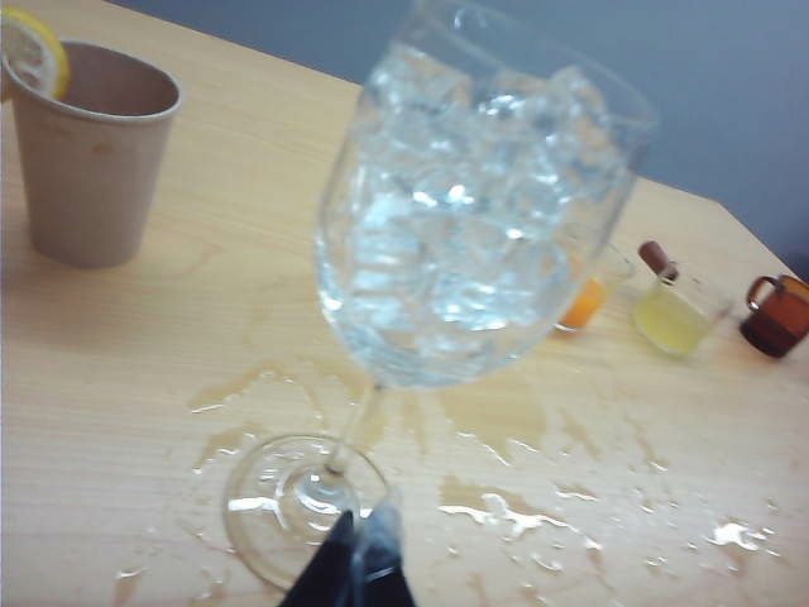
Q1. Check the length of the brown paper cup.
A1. 10.9 centimeters

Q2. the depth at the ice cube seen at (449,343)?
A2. 15.2 centimeters

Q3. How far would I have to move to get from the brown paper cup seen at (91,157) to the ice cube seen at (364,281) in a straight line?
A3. 17.9 centimeters

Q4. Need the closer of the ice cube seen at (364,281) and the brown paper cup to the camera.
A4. the ice cube

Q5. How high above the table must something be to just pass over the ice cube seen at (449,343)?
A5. 13.6 centimeters

